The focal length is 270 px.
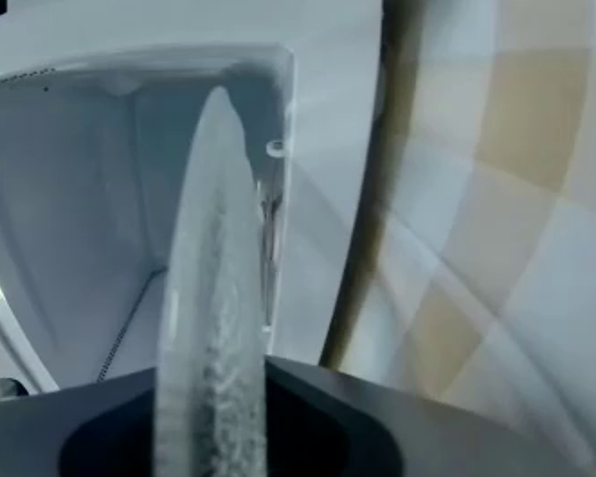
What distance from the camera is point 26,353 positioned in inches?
5.51

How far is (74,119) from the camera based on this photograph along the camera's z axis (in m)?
0.179

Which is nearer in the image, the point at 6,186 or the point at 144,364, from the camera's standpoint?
the point at 6,186

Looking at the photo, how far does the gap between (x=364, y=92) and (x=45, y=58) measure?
0.421 ft

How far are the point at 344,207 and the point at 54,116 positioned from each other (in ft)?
0.748

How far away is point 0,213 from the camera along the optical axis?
0.109m

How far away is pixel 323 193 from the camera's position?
0.112 m

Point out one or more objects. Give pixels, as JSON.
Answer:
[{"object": "glass turntable plate", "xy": [216, 238]}, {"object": "white microwave", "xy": [126, 112]}]

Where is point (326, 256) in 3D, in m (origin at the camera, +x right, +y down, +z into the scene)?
(0.014, 0.008, 0.128)

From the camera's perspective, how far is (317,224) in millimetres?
120

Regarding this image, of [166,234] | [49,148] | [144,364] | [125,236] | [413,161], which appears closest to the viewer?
[413,161]

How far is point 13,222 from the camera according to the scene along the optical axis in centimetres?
12.1

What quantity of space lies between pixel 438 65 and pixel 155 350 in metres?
0.362

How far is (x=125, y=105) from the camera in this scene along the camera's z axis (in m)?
0.270

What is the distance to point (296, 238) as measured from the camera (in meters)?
0.123

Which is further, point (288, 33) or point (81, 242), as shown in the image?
point (81, 242)

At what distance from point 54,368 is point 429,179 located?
28.8 centimetres

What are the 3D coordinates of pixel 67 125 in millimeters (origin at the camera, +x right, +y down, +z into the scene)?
(-193, -98, 170)
